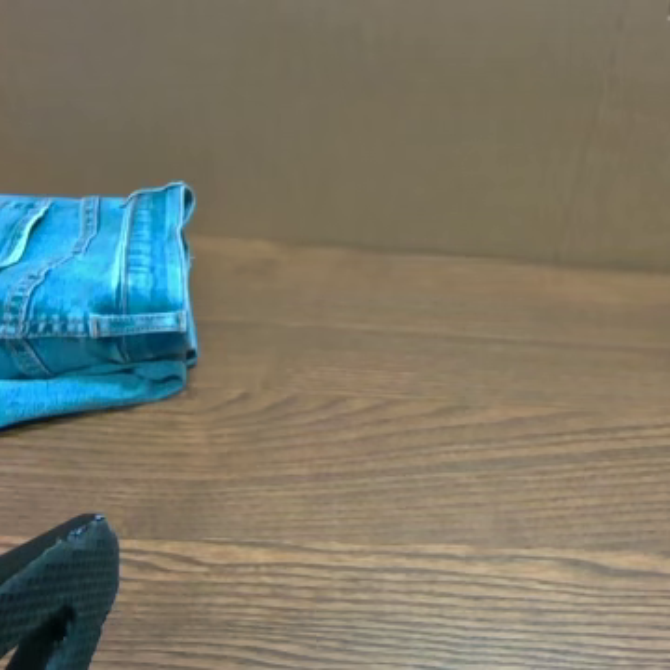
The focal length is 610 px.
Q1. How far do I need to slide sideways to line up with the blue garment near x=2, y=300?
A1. left: 223mm

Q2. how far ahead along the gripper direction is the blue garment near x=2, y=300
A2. 234mm

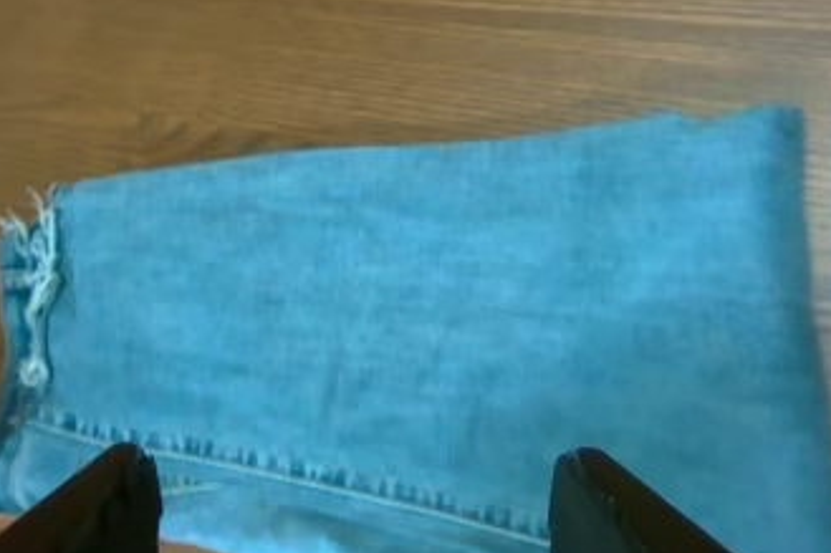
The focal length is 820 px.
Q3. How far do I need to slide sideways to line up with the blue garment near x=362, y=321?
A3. right: 4mm

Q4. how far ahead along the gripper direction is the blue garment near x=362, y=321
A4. 302mm

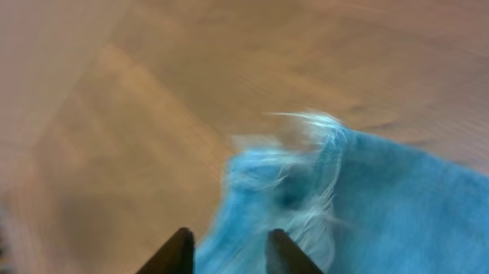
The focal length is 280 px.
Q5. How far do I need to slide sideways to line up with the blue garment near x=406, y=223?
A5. right: 145mm

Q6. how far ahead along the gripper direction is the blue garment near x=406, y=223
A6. 108mm

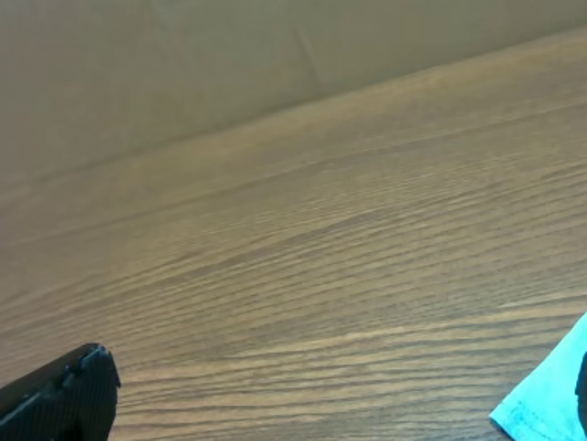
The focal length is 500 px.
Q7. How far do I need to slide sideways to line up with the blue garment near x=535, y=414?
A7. right: 89mm

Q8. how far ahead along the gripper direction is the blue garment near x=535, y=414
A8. 97mm

